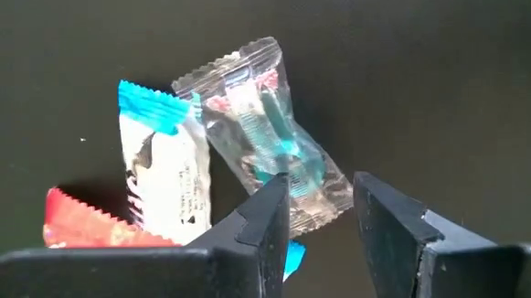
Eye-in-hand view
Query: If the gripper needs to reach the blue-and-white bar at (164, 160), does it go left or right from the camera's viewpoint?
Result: Left
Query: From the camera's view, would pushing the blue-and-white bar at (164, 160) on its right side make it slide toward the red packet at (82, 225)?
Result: Yes
